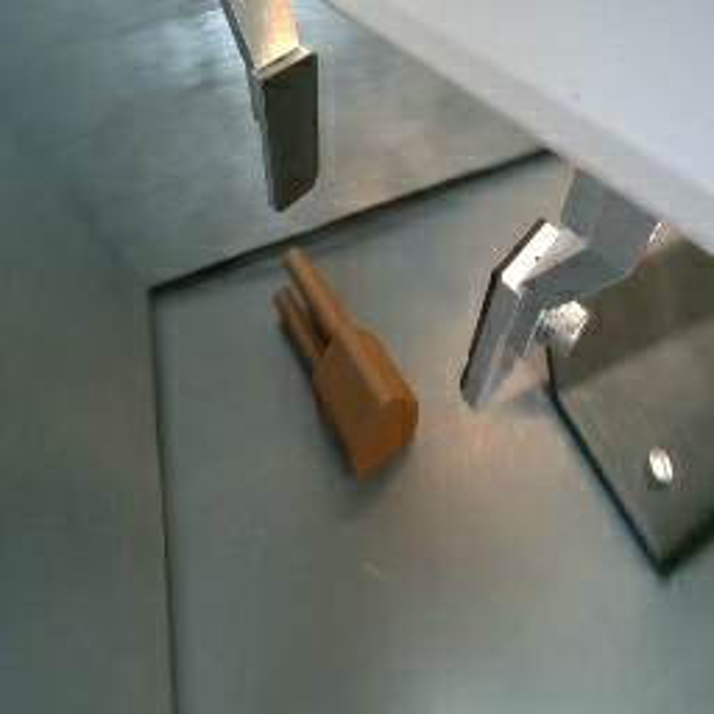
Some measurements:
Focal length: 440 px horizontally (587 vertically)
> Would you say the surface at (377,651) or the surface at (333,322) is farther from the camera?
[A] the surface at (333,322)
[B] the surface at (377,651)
[A] the surface at (333,322)
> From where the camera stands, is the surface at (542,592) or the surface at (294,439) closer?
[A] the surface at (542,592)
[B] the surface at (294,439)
[A] the surface at (542,592)
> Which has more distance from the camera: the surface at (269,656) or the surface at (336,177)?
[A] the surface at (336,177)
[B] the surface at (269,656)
[A] the surface at (336,177)
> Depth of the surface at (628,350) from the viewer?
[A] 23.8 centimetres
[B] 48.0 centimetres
[A] 23.8 centimetres
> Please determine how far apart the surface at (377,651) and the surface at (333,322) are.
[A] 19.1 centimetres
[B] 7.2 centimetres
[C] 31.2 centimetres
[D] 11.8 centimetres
[D] 11.8 centimetres
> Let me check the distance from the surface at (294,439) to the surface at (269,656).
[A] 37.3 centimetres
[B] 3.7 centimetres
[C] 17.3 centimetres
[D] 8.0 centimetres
[D] 8.0 centimetres
